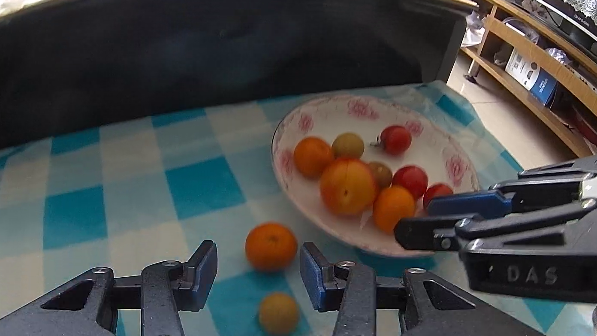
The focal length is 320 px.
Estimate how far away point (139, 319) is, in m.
0.17
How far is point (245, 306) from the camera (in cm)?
18.4
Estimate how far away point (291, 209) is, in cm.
24.0
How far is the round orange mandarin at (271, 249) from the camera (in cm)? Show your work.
True size ≈ 3.1 cm
Edges: (271, 222), (271, 271)
Apparent size = 271 - 222 = 49 px
Depth = focal length * true size / apparent size = 320 * 3.1 / 49 = 20.2 cm
